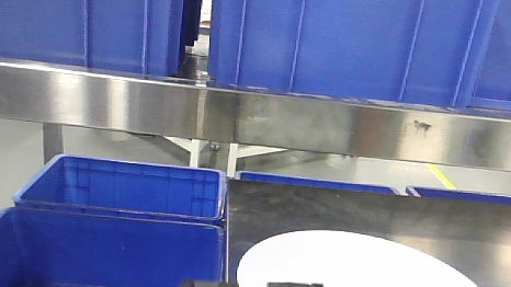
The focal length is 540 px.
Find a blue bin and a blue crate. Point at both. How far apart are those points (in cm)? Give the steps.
Blue bin: pixel (103, 186), depth: about 139.3 cm
Blue crate: pixel (361, 30), depth: about 63.8 cm
Gap in the image plane: about 50.3 cm
Depth gap = 139.3 - 63.8 = 75.5 cm
Total distance = sqrt(gap in the image plane^2 + depth gap^2) = sqrt(50.3^2 + 75.5^2) = 90.7 cm
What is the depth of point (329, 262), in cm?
46.9
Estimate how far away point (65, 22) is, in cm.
61.2
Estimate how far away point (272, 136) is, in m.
0.61
